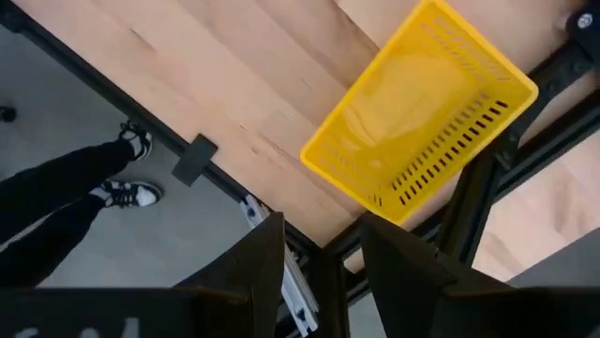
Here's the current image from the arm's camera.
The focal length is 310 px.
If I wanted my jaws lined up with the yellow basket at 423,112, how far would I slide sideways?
For the yellow basket at 423,112: 10.8 cm right.
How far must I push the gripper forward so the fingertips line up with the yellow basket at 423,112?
About 19.3 cm along the axis.
